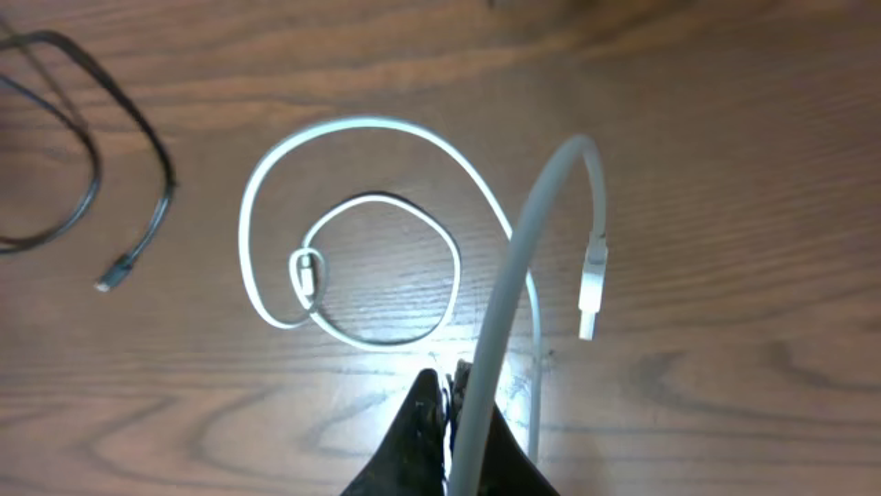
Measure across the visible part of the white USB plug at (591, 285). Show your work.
True span ≈ 6.6 cm
Edge pixels: (584, 339), (598, 236)
Span in pixels = √((598 − 584)² + (339 − 236)²) = 104 px
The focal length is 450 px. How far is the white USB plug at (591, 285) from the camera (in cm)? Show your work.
Distance = focal length × true span ÷ span in pixels = 450 × 6.6 ÷ 104 = 28.6 cm
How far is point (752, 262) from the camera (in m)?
0.258
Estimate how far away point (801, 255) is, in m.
0.253
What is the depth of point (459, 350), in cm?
29.3
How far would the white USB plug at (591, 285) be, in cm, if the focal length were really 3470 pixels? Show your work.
Distance = focal length × true span ÷ span in pixels = 3470 × 6.6 ÷ 104 = 220.2 cm
